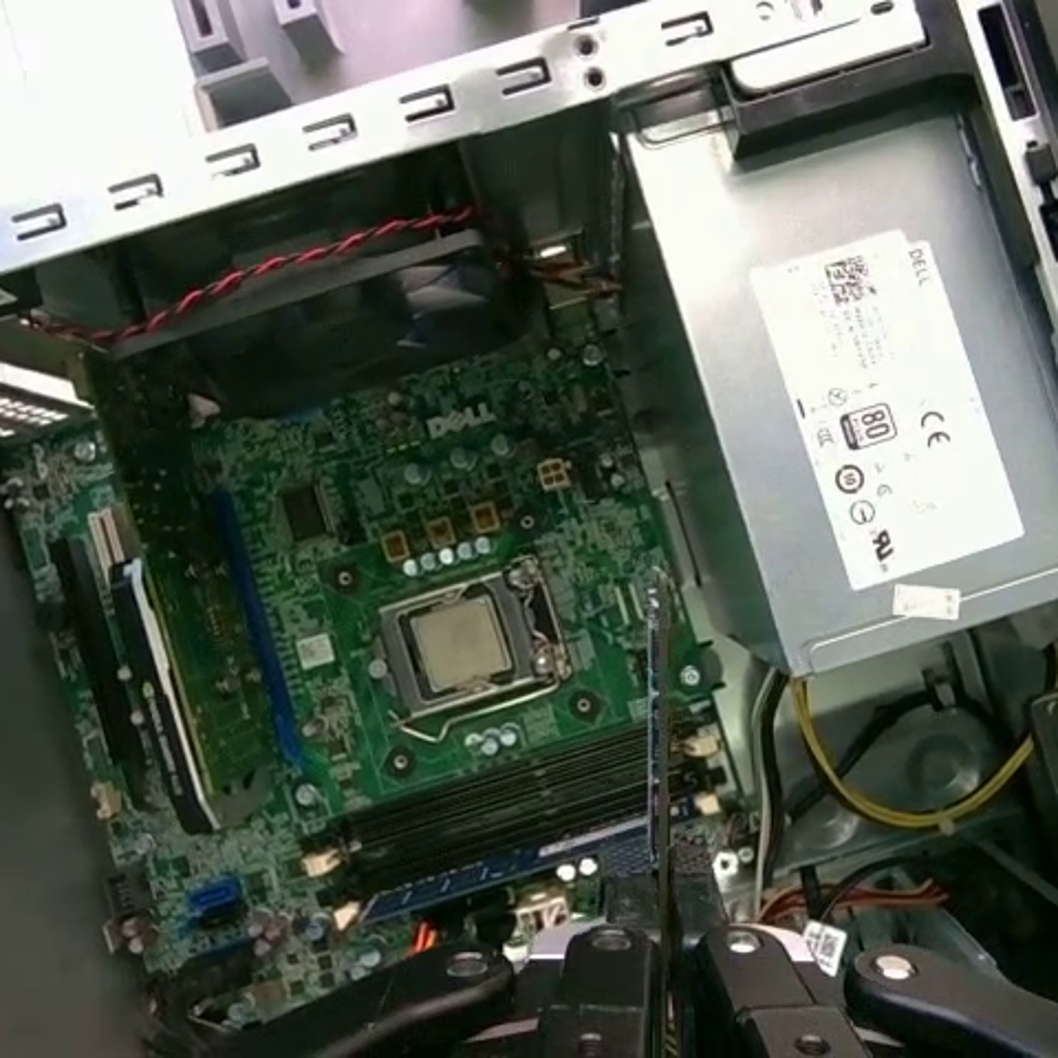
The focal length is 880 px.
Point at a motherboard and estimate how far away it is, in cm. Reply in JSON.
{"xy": [347, 627], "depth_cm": 34.2}
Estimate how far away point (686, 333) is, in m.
0.205
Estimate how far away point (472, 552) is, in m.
0.341
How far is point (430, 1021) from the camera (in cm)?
9.7
